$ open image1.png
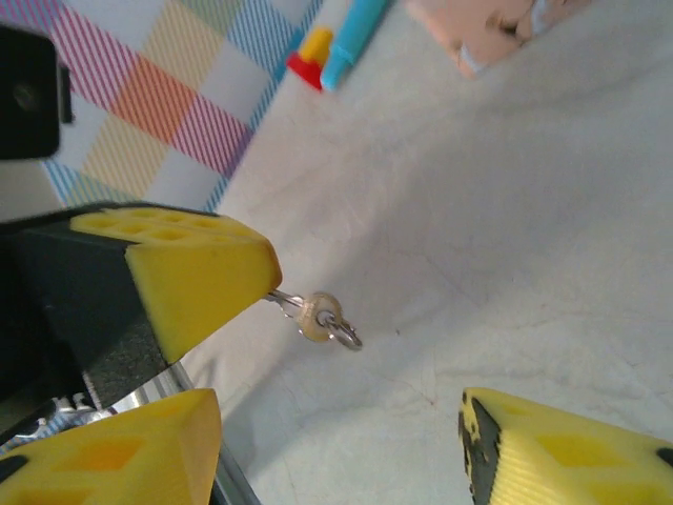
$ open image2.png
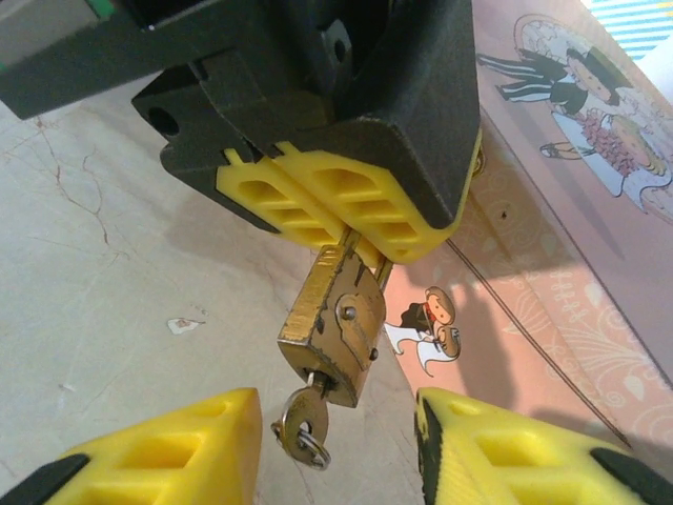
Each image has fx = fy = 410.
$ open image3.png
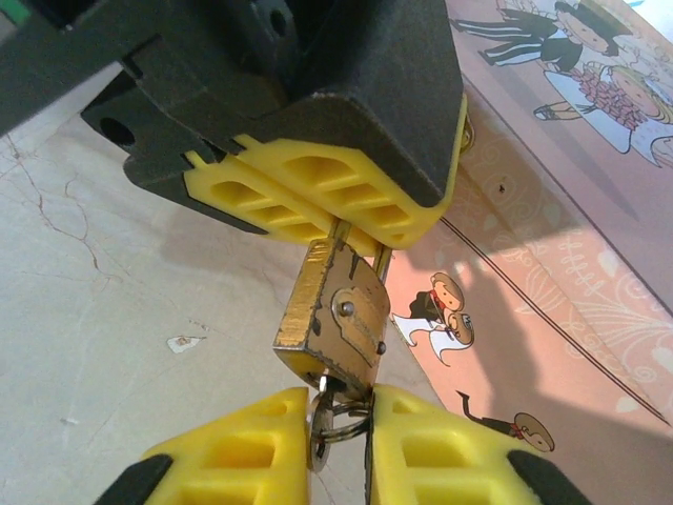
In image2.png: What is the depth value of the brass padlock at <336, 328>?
9.1 centimeters
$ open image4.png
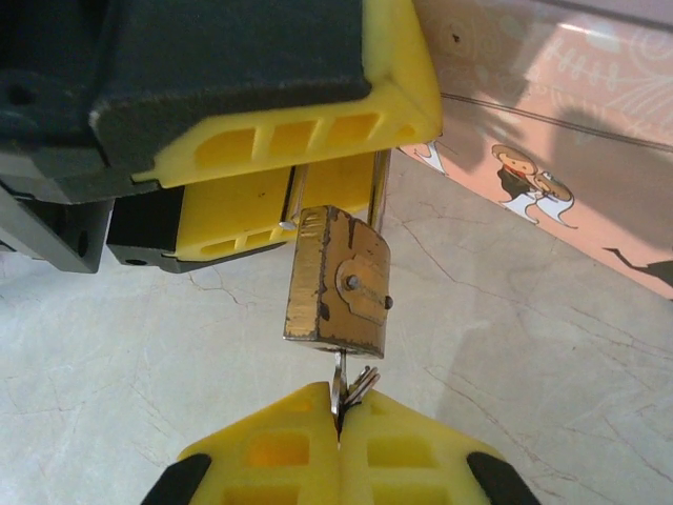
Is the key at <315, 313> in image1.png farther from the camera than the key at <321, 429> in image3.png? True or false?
True
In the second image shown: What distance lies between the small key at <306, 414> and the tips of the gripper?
0.9 centimeters
